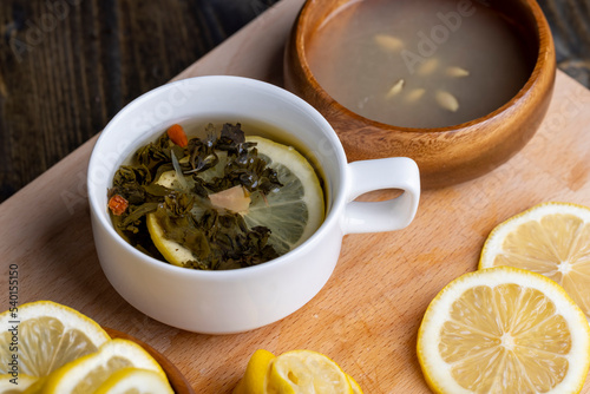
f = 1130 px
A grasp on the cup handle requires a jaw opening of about 33 mm.
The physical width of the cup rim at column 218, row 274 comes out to 100 mm.
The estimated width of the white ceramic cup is 98 mm.
